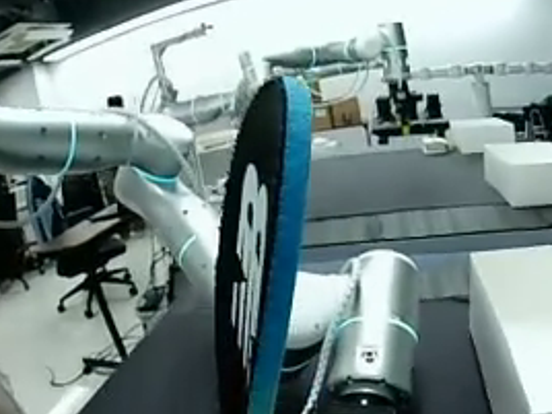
Q1. How much distance separates the camera from pixel (x=540, y=101)?
A1. 3.71 m

Q2. How much distance separates the camera from pixel (x=342, y=124)?
A2. 4.32 m

Q3. How much distance separates the camera from pixel (x=501, y=410)?
A3. 0.43 m

Q4. How much distance separates the camera from pixel (x=176, y=196)?
A4. 0.71 m

